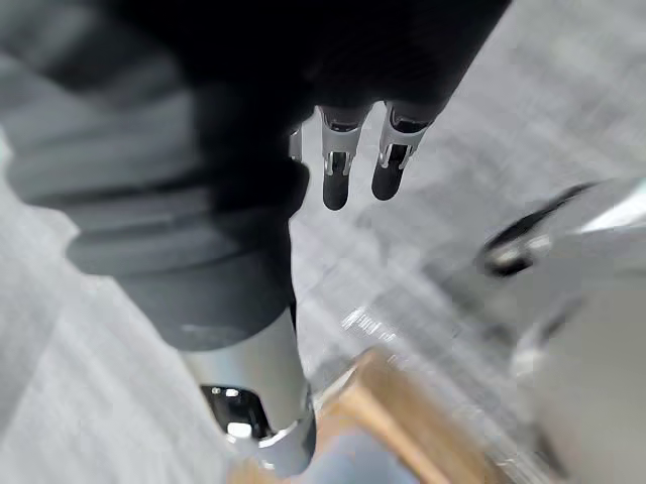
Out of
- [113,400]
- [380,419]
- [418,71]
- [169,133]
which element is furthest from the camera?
[113,400]

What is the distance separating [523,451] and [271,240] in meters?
0.601

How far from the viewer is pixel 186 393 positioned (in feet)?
2.263

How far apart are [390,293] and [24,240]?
1019 mm

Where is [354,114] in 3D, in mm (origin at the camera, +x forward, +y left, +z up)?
(107, -14, 49)

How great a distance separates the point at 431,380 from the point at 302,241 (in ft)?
1.086

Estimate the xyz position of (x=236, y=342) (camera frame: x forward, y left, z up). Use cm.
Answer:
(7.6, 1.9, -2.2)

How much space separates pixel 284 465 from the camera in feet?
0.333

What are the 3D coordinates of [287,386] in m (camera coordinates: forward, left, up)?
(0.090, 0.008, -0.039)

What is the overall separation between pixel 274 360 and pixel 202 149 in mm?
57

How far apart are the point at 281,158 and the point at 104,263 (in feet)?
0.136

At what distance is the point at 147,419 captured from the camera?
0.743m

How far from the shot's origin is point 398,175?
16.7 centimetres

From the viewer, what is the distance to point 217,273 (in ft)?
0.214

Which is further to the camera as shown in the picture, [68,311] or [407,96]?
[68,311]

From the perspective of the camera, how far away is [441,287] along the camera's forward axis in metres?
0.514

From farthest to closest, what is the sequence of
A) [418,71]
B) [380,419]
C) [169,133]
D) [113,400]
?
[113,400]
[380,419]
[418,71]
[169,133]

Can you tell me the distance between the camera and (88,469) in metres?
0.855

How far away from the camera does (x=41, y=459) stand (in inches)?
36.93

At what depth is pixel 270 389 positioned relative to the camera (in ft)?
0.282

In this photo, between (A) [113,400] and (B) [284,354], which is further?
(A) [113,400]

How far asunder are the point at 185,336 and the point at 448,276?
508 millimetres

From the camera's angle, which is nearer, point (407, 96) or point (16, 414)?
point (407, 96)
